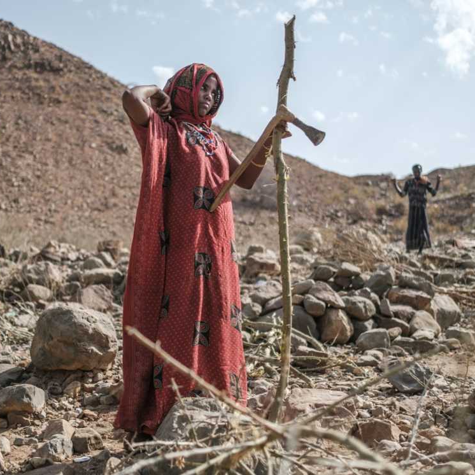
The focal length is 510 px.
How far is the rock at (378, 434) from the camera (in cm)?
235.9
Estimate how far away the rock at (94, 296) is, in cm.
510.5
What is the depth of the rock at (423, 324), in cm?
448.0
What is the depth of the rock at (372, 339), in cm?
403.9
